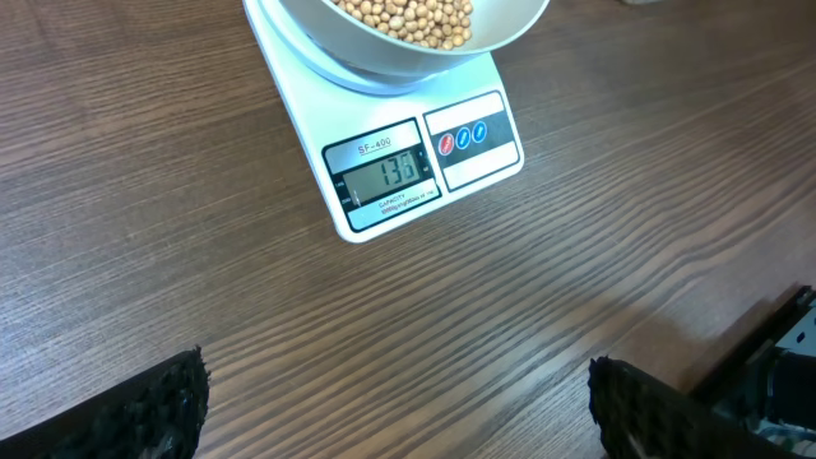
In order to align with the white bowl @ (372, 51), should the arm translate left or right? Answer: Left.
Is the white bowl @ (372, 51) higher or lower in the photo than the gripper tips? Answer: Higher.
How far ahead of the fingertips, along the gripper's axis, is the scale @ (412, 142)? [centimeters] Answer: 19.5 cm.
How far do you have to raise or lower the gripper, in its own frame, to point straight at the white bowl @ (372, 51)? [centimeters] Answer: Up by 6.2 cm.
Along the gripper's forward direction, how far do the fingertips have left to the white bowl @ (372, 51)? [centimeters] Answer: 14.0 cm.
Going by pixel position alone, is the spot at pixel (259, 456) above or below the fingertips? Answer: Below.
